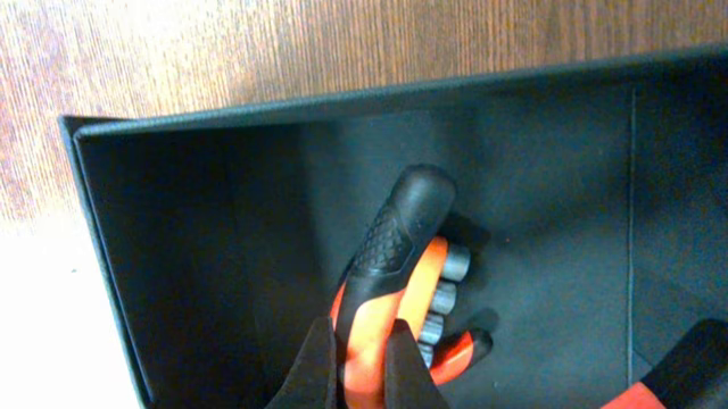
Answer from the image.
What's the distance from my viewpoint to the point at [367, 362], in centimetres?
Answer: Approximately 7.8 centimetres.
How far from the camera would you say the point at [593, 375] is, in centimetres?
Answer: Approximately 17.6 centimetres.
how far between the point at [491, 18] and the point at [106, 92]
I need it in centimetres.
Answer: Approximately 17.7 centimetres.
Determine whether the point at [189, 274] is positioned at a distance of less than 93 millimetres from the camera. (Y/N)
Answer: N.
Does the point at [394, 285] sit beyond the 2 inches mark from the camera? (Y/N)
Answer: Y.
